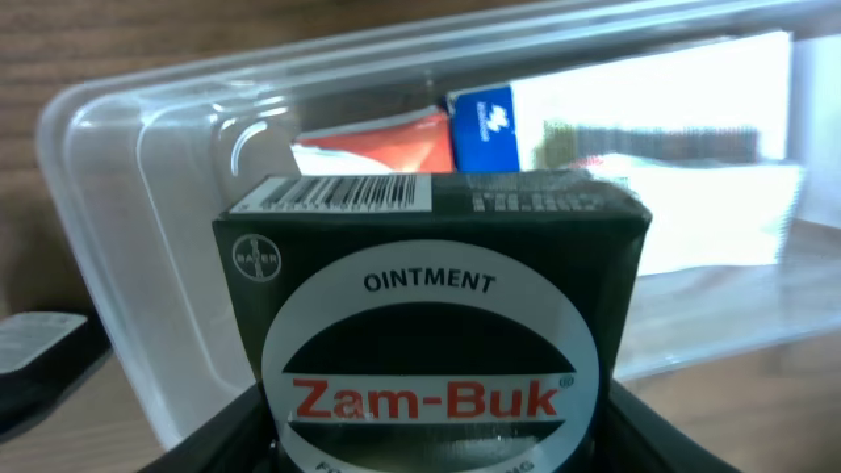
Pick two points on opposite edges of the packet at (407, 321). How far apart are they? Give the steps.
Real size ~ 6.0 cm
Endpoints: (238, 321), (623, 321)
Size in the image = 623 - 238 = 385 px
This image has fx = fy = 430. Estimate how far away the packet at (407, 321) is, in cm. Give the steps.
Distance = focal length * real size / size in the image = 430 * 6.0 / 385 = 6.7 cm
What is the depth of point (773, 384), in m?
0.304
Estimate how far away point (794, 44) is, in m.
0.200
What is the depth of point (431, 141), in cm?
19.0
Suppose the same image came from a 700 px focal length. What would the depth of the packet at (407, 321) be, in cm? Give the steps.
Distance = focal length * real size / size in the image = 700 * 6.0 / 385 = 10.9 cm
